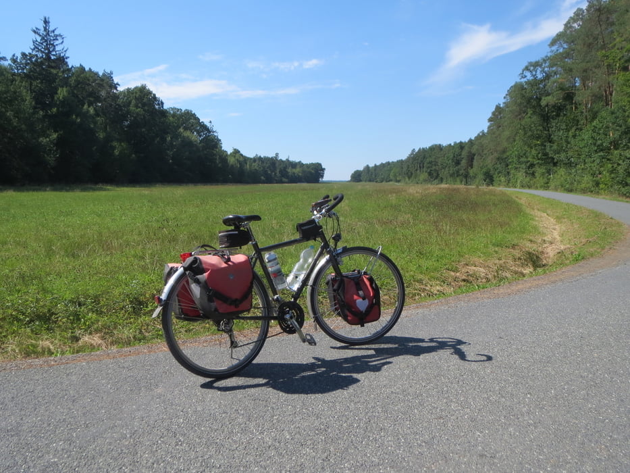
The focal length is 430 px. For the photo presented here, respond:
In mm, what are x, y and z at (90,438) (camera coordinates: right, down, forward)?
(-1317, 1184, 2518)

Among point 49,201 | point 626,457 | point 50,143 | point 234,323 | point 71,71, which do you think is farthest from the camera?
point 71,71

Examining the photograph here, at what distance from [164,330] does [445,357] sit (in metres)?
2.30

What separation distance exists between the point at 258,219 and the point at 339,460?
2010mm

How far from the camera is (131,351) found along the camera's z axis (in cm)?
391

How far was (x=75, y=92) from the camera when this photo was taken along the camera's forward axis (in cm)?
6631

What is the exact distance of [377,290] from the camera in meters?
3.95

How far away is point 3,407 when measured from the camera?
2.86 m

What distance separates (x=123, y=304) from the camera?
529 cm

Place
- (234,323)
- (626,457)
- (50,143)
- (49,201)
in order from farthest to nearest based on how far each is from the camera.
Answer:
(50,143)
(49,201)
(234,323)
(626,457)

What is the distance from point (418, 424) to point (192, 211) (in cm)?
1850

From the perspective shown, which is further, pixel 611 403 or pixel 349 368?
pixel 349 368

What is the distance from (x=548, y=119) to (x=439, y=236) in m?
57.8

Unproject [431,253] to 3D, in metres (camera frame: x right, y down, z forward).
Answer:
(2.36, 0.33, 8.68)

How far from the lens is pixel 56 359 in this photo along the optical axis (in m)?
3.71

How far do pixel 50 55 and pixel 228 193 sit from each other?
46829 millimetres

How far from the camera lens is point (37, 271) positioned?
691 centimetres

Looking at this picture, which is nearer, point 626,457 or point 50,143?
point 626,457

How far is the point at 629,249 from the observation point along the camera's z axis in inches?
389

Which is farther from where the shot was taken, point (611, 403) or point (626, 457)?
point (611, 403)

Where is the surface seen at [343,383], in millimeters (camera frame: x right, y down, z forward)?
(213, 1102, 3225)

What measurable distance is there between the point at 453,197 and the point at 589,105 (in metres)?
33.7

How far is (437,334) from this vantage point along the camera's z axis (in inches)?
167
